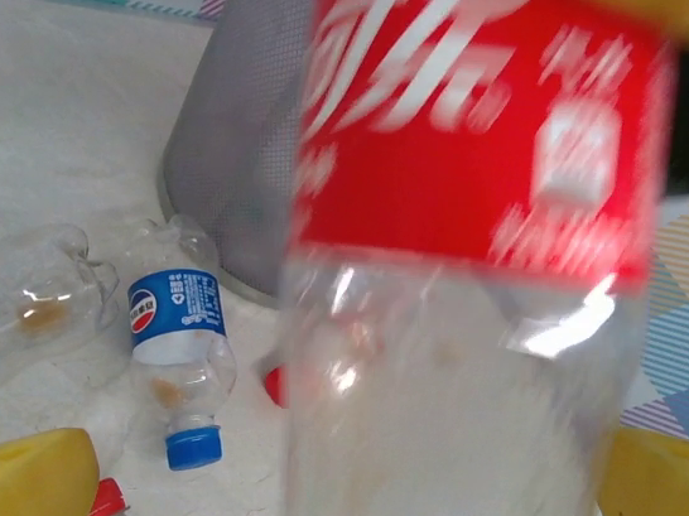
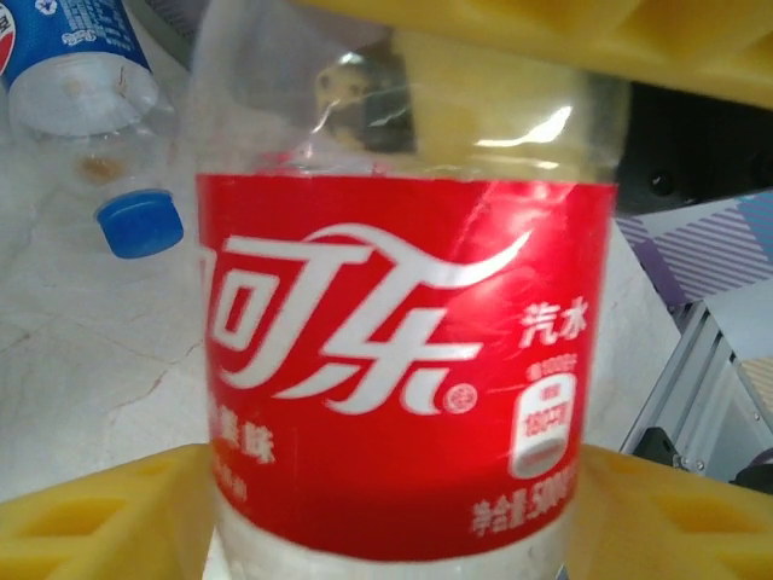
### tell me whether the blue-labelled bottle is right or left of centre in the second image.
left

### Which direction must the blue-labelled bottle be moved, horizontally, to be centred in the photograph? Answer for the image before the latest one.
right

